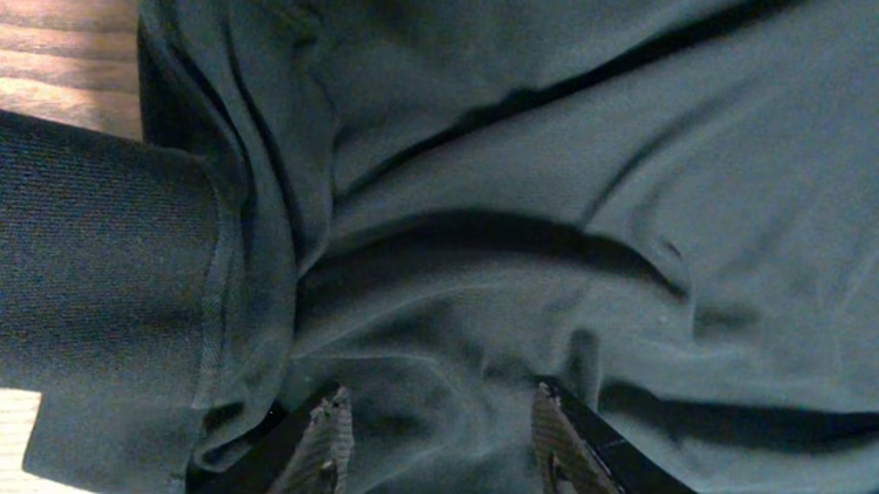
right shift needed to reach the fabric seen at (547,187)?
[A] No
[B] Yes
[B]
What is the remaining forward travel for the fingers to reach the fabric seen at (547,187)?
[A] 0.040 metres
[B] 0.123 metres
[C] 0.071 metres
[B]
